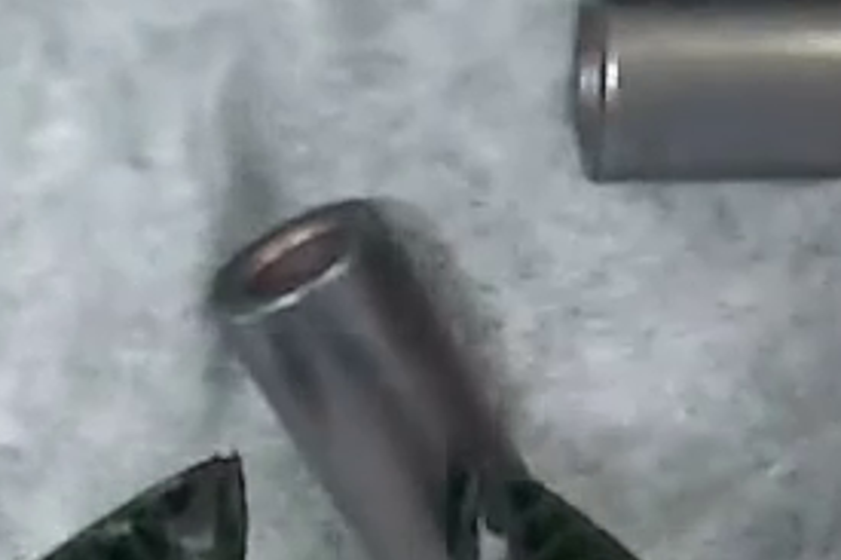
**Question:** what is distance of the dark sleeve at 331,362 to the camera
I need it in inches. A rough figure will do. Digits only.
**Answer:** 5

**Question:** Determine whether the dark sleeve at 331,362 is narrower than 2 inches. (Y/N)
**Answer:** Y.

